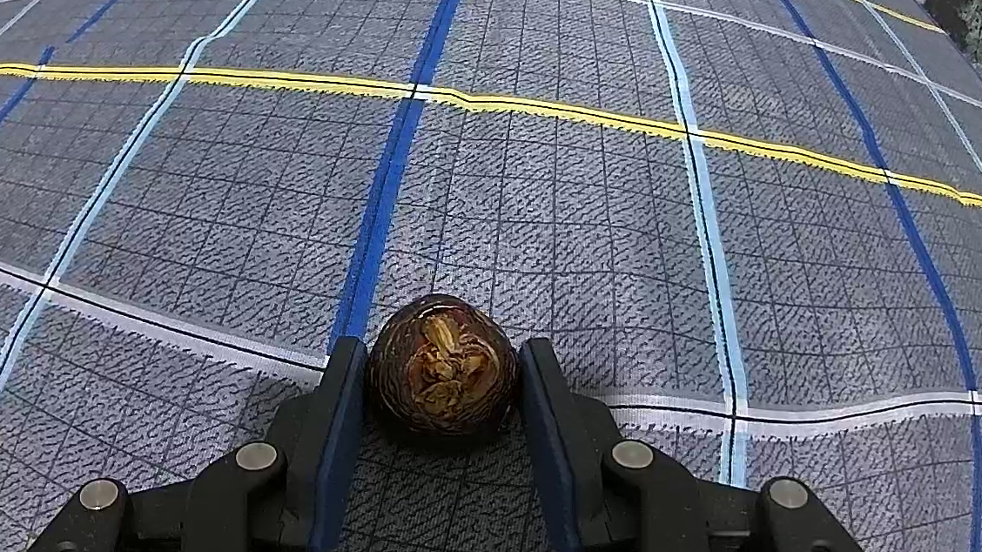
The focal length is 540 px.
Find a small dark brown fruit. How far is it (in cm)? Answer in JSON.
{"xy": [441, 367], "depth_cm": 10.6}
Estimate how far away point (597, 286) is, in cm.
14.2
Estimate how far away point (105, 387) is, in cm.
12.1
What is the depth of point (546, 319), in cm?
13.6
